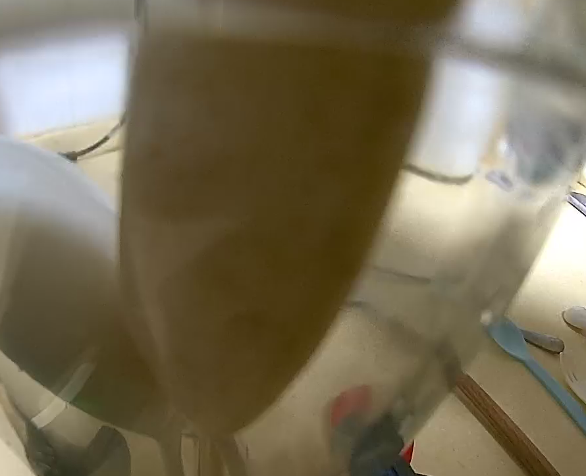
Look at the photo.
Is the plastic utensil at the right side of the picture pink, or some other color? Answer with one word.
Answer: Blue
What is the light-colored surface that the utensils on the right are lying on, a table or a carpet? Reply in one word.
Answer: Table
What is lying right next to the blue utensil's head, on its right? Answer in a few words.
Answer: A metal utensil, likely a spoon
How far would I have to move to get from the spot at (537, 419) to the light blue spoon at (541, 374) in a straight line? (in cm)
Answer: Roughly 3.7 centimetres.
